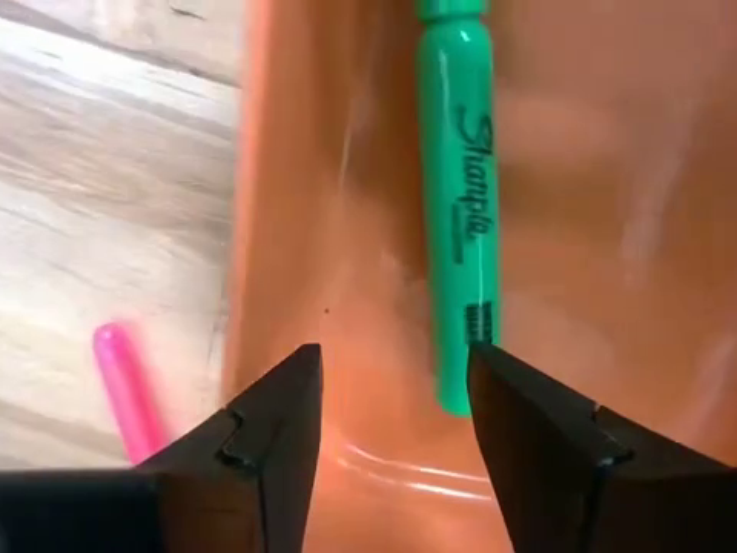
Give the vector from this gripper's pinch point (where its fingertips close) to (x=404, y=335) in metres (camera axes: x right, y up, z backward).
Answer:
(0.004, 0.001, -0.037)

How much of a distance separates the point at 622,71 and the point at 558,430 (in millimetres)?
93

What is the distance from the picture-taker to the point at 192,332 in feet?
0.501

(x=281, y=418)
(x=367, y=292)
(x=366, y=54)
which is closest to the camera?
(x=281, y=418)

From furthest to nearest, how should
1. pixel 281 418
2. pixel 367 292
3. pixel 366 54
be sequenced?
pixel 367 292
pixel 366 54
pixel 281 418

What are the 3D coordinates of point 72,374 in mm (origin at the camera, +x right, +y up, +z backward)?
(-98, -32, -161)

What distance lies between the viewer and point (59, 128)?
13.4cm

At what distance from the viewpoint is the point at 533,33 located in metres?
0.118

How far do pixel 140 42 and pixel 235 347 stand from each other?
8.8cm

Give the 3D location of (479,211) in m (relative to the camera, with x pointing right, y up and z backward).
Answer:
(0.027, 0.016, -0.121)

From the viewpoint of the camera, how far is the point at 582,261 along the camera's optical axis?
0.444 ft

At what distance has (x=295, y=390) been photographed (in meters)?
0.081

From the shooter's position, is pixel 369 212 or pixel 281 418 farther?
pixel 369 212

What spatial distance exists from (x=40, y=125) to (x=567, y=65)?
13.9 cm

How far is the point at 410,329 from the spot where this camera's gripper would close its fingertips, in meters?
0.037

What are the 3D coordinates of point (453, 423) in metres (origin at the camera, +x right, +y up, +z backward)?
(0.026, -0.046, -0.155)

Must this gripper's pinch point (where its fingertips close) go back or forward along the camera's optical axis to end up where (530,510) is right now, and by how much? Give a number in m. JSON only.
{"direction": "back", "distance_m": 0.032}

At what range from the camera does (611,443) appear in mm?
64

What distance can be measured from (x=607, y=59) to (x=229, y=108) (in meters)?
0.094

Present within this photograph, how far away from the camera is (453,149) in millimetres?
118

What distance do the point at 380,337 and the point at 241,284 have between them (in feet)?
0.142

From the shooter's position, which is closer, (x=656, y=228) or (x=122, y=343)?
(x=656, y=228)

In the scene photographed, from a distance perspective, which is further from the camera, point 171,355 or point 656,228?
point 171,355

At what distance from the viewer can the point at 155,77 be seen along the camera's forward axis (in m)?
0.128

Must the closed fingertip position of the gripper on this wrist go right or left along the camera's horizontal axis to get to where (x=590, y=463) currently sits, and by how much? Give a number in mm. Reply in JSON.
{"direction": "right", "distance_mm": 20}

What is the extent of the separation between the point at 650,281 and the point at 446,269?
0.187 ft

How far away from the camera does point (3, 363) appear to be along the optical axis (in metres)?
0.161
